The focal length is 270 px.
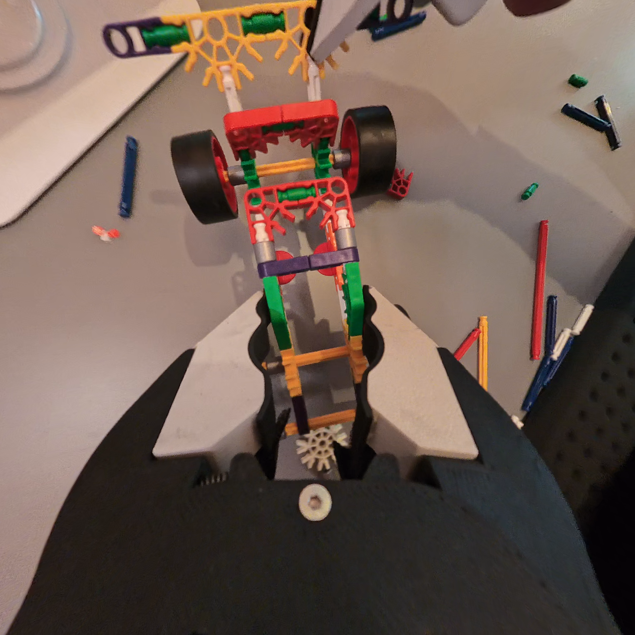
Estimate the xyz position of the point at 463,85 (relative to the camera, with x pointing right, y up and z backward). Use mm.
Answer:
(134, 212, -243)

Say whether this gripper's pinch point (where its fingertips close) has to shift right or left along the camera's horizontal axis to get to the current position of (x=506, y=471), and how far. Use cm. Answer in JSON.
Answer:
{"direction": "right", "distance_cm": 4.1}

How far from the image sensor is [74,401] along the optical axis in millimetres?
174

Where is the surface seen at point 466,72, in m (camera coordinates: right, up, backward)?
(0.137, 0.224, -0.244)

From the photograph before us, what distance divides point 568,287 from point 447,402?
0.284 m

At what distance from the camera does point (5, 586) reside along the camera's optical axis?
0.163m

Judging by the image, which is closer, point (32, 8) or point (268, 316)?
point (268, 316)

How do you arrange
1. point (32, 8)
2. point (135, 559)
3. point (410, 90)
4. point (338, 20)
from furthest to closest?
point (410, 90)
point (32, 8)
point (338, 20)
point (135, 559)

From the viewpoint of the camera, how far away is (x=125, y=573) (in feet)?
0.135

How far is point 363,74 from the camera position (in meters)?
0.224

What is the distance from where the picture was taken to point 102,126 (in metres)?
0.180

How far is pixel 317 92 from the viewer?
12.3 cm

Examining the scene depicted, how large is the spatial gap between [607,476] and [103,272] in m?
0.437

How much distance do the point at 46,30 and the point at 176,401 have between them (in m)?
0.265

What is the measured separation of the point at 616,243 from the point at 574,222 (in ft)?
0.185

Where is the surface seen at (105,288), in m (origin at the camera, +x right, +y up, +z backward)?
(-0.143, 0.019, -0.180)

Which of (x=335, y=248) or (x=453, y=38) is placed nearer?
(x=335, y=248)

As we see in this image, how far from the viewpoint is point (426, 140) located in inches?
9.20

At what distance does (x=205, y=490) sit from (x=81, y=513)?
2.4cm

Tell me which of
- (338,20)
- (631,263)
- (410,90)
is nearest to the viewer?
(338,20)

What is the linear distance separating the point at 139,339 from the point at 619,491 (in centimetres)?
40.9

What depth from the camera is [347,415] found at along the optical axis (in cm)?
15.2

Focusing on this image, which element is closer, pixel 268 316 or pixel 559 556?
pixel 559 556

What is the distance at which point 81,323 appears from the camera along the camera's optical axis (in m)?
0.176

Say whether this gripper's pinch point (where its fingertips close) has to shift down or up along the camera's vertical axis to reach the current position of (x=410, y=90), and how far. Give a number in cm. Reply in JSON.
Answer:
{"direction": "up", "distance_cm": 18.3}

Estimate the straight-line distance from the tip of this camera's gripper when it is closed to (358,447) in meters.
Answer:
0.122

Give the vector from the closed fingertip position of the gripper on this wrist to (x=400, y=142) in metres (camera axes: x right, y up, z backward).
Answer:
(0.071, 0.135, -0.077)
